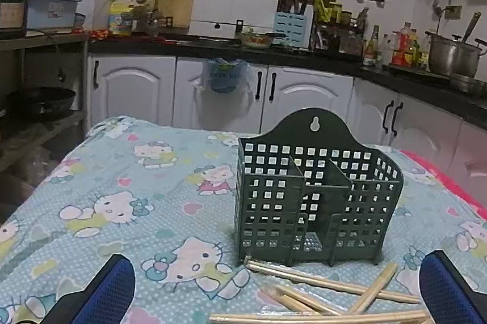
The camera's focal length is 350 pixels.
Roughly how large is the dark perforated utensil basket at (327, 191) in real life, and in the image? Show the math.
Real size ~ 17.3 cm
Opposite edges: (316, 260), (323, 109)
Size in pixels = sqrt((323 - 316)**2 + (260 - 109)**2) = 151 px
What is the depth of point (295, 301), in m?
0.32
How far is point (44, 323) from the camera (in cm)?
6.7
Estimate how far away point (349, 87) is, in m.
1.58
